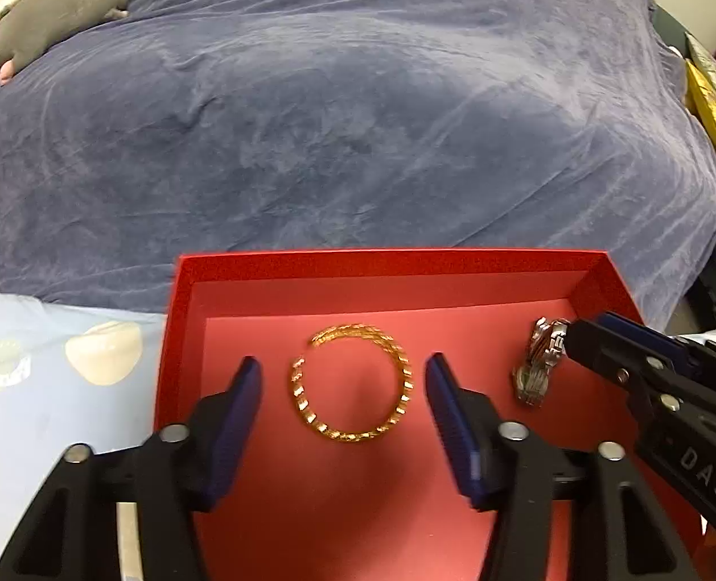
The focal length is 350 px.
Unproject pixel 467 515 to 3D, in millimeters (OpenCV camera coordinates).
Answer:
(51, 104, 133)

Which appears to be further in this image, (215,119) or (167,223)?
(167,223)

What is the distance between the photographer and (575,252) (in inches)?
7.12

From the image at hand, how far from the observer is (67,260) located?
592 mm

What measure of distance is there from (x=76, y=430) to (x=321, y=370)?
0.13 meters

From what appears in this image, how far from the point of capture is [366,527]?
0.13m

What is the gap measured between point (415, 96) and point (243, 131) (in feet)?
0.87

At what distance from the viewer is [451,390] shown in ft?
0.31

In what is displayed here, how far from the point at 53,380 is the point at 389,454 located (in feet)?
0.58

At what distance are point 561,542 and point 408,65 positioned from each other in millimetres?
582

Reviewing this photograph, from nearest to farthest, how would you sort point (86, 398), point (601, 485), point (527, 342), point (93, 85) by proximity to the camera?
point (601, 485), point (86, 398), point (527, 342), point (93, 85)

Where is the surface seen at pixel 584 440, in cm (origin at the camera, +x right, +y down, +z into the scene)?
(13.2, 8.8, 16.1)

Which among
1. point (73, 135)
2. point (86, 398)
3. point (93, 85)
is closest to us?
point (86, 398)

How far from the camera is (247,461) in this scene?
13.7 centimetres

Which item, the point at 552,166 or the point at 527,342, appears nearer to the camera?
the point at 527,342

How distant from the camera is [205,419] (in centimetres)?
8.1

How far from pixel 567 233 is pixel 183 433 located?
0.71 meters

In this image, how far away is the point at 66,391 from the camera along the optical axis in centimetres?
13.1

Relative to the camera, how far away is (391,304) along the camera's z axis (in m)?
0.19

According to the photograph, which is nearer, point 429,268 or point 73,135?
point 429,268

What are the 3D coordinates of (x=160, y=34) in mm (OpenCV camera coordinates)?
(-366, -475, 451)

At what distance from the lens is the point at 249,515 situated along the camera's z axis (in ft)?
0.40

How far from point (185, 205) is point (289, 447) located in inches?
21.47
